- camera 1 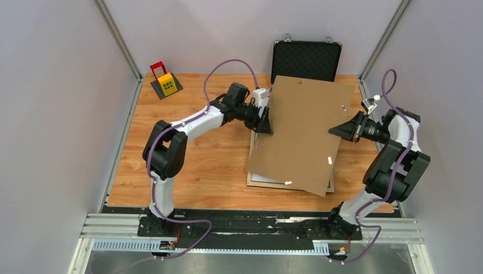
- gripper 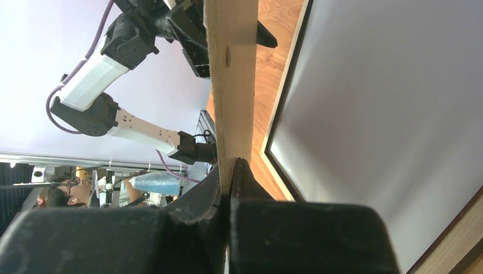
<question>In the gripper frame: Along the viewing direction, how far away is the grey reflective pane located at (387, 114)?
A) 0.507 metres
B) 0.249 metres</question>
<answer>B</answer>
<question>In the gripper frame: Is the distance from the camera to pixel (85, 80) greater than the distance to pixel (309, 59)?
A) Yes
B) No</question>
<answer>A</answer>
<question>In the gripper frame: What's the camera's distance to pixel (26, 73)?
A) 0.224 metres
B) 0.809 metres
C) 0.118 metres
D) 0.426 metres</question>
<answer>B</answer>
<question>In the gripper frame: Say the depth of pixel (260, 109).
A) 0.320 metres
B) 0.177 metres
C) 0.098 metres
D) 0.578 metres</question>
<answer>D</answer>
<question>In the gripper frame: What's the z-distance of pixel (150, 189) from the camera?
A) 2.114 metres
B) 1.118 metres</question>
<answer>B</answer>
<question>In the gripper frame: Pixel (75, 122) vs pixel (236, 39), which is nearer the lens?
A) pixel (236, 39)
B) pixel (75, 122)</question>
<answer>A</answer>
